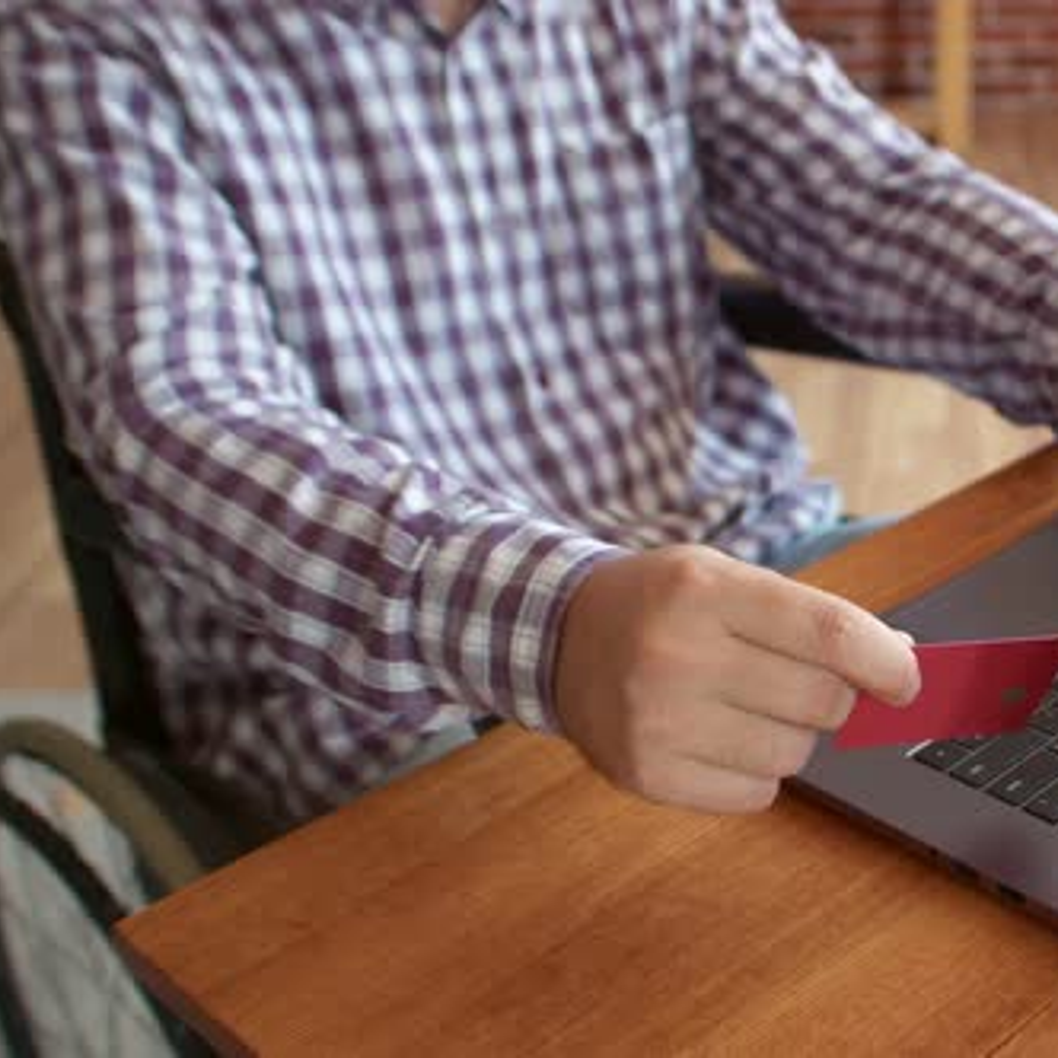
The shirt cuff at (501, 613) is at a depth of 0.972 m.
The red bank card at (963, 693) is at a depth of 0.925 m.
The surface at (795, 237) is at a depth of 1.386 m.
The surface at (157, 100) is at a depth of 1.145 m.
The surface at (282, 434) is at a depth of 1.055 m.
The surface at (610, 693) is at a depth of 0.923 m.
